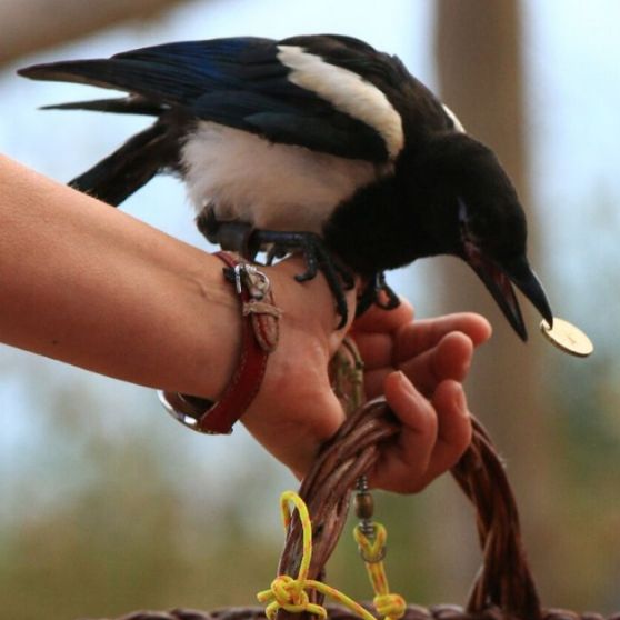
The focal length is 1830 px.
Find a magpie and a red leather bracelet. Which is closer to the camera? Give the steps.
Magpie: at (312, 159), depth ≈ 77.2 cm
Red leather bracelet: at (247, 358), depth ≈ 64.6 cm
Depths: 64.6 < 77.2
Answer: red leather bracelet
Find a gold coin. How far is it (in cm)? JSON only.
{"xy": [567, 337], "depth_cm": 70.8}
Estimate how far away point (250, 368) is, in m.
0.647
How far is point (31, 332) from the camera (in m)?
0.613
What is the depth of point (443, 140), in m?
0.786
